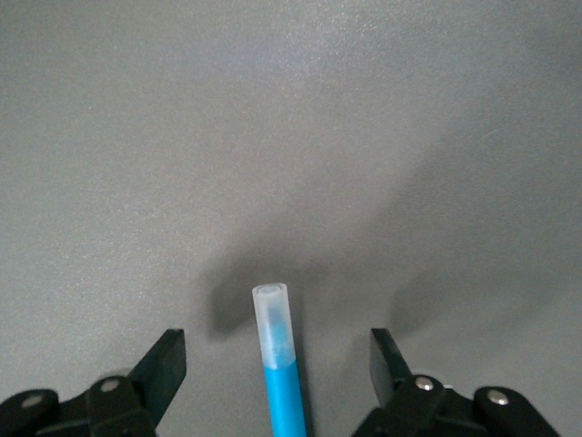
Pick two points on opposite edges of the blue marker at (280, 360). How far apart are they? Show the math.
Real span ≈ 1.5 cm
Opposite edges: (263, 363), (296, 359)
Span in the image = √((296 - 263)² + (363 - 359)²) = 33 px
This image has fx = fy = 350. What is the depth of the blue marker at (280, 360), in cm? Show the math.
Distance from the camera = focal length × real span / span in the image = 350 × 1.5 / 33 = 15.9 cm
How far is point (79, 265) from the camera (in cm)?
15.9
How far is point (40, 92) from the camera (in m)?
0.149
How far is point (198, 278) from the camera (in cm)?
15.9
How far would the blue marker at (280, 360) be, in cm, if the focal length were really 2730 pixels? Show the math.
Distance from the camera = focal length × real span / span in the image = 2730 × 1.5 / 33 = 124.1 cm
